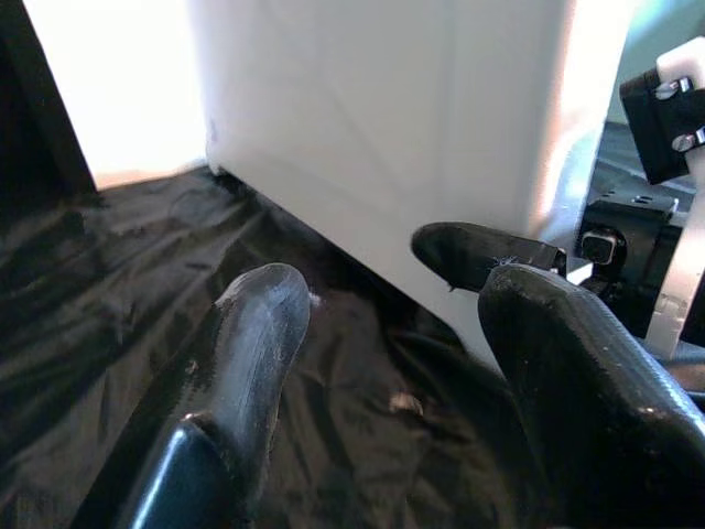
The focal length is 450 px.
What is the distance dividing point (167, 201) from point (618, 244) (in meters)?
0.453

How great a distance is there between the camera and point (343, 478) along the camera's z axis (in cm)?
20.8

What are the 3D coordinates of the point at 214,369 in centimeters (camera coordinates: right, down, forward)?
(-2.0, 1.5, 6.3)

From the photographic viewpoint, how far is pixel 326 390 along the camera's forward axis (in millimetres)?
257

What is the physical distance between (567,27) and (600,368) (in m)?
0.163

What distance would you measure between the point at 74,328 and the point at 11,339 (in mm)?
38

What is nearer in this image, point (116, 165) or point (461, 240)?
point (461, 240)

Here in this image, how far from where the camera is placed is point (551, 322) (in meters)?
0.074

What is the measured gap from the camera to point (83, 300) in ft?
1.112

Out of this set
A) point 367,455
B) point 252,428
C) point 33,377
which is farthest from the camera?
point 33,377

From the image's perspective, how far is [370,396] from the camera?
251 mm

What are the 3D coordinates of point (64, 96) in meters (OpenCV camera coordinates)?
(-0.324, -0.186, 0.483)

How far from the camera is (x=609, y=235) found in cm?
19.1

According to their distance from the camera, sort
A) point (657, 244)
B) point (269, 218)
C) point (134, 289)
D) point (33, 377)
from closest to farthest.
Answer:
point (657, 244) < point (33, 377) < point (134, 289) < point (269, 218)

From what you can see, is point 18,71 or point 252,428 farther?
point 18,71

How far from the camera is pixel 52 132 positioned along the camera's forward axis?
1.660 feet

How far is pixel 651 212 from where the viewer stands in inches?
7.16

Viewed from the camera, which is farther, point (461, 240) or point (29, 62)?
point (29, 62)

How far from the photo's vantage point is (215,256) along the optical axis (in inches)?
15.52

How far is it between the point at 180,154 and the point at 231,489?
0.573 metres

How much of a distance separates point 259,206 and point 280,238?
79 mm

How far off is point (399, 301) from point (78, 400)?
0.209 meters

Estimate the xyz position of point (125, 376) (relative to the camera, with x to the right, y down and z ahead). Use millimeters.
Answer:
(-143, 67, 269)
